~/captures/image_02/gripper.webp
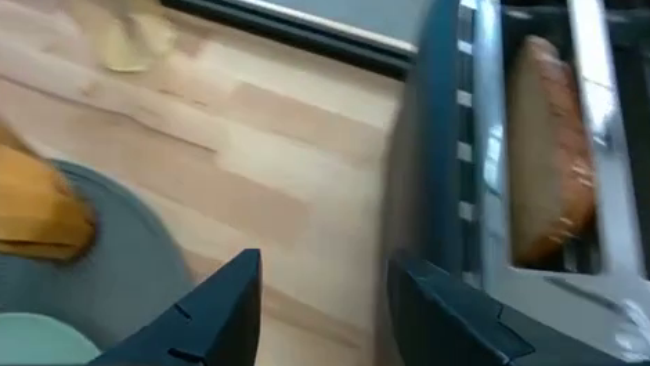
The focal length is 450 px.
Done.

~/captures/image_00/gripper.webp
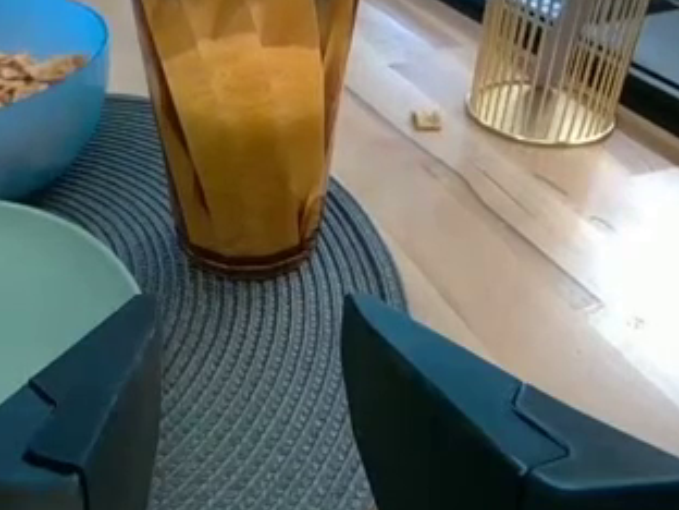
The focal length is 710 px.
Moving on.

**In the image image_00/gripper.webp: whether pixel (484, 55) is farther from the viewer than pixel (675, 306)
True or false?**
true

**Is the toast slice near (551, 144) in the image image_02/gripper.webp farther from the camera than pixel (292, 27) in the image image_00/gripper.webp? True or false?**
false

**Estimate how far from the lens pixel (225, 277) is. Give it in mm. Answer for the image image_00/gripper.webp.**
297 mm

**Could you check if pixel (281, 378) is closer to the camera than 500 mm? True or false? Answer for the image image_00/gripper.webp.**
true

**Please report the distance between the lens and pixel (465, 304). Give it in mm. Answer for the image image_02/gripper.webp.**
77 mm

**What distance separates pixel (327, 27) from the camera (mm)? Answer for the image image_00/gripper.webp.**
240 mm

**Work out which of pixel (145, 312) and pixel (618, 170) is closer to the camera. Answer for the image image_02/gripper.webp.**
pixel (618, 170)

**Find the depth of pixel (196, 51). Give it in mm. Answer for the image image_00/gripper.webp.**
230 mm

